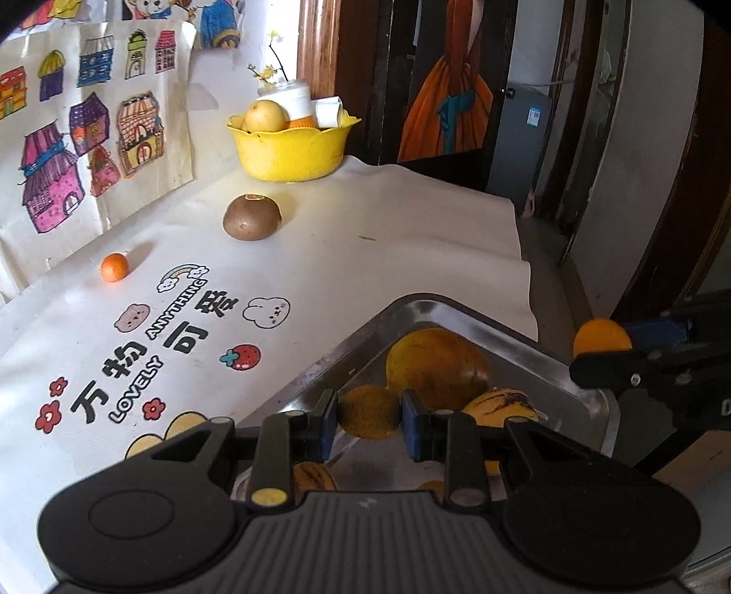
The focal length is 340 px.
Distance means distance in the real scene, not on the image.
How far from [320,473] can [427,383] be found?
3.18 inches

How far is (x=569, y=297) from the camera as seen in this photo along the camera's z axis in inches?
55.12

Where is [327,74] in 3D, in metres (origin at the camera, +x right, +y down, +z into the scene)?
(-0.074, -0.438, 0.494)

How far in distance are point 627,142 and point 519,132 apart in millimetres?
694

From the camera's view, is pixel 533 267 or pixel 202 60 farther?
pixel 533 267

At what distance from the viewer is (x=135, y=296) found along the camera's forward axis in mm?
279

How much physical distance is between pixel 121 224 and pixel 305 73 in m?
0.42

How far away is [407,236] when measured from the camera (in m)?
0.40

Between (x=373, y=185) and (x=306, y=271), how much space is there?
9.88 inches

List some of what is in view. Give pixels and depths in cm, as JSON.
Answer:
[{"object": "yellow bowl", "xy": [293, 151], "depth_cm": 42.9}, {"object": "brown round fruit", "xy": [252, 216], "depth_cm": 33.6}, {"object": "large brown-yellow mango-like fruit", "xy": [439, 366], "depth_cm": 19.1}, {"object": "white printed tablecloth", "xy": [366, 256], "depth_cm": 35.7}, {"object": "metal tray", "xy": [539, 361], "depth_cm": 24.0}, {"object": "small dull-orange fruit", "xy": [369, 411], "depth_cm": 14.1}]

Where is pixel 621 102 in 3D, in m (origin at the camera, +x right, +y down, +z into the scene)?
(1.115, -0.946, 0.948)

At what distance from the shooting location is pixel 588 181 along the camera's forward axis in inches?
66.07

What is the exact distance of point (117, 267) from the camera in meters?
0.28

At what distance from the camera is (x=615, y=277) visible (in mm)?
996

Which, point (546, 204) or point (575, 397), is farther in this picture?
point (546, 204)

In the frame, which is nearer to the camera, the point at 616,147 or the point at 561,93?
the point at 616,147

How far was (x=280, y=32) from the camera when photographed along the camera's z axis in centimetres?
43.9

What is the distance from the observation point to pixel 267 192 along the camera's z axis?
465 millimetres
